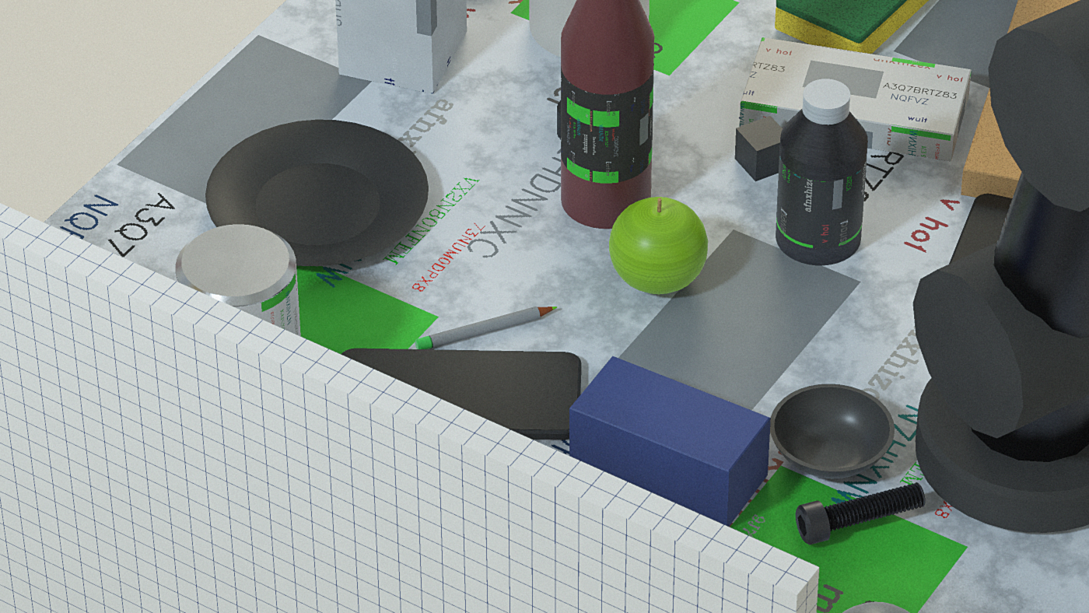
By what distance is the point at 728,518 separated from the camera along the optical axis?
2.383 m

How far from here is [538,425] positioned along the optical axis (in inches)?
96.24

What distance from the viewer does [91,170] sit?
13.197 feet

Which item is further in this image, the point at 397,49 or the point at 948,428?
the point at 397,49

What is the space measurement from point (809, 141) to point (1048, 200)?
0.309 meters

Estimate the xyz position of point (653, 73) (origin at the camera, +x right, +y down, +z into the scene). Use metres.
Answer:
(0.070, -0.150, 2.532)

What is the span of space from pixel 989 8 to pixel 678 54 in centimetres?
22.5

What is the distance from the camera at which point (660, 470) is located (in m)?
2.386

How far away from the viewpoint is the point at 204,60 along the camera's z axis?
415.3 cm

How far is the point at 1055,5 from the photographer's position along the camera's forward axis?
2.727 m

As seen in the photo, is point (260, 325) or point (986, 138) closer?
point (260, 325)

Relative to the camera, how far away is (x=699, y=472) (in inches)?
93.25

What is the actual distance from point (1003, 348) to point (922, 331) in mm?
86

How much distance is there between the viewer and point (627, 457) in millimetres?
2395

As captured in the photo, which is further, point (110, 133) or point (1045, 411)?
point (110, 133)

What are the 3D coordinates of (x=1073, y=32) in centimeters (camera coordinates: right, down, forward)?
(28.6, -14.9, 213.0)

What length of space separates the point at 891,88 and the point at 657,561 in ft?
3.061
